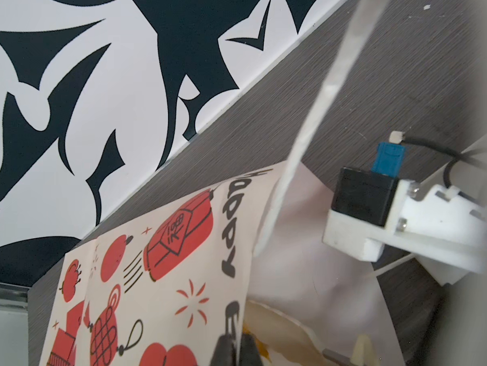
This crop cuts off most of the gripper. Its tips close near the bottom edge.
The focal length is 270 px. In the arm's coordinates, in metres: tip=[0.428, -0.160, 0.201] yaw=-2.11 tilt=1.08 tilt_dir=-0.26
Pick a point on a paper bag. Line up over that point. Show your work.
Paper bag: pixel (130, 342)
Spot straight below the gripper: (328, 362)
Offset right in the picture ≈ -0.061 m
Offset up in the picture ≈ 0.007 m
Picture right, in the arm's axes = (cos(yaw), sin(yaw)) = (cos(-2.11), sin(-2.11)) = (-0.513, -0.858)
Picture up, in the arm's axes = (-sin(yaw), cos(yaw)) = (0.858, -0.513)
Move = offset right × picture right + offset up × picture up = -0.061 × (-0.513, -0.858) + 0.007 × (0.858, -0.513) = (0.037, 0.049) m
Target = tip + move = (0.428, -0.160) + (0.037, 0.049) = (0.465, -0.111) m
Distance to move = √(0.037² + 0.049²) = 0.061 m
Already lined up (within 0.02 m)? 0.061 ≥ 0.02, so no
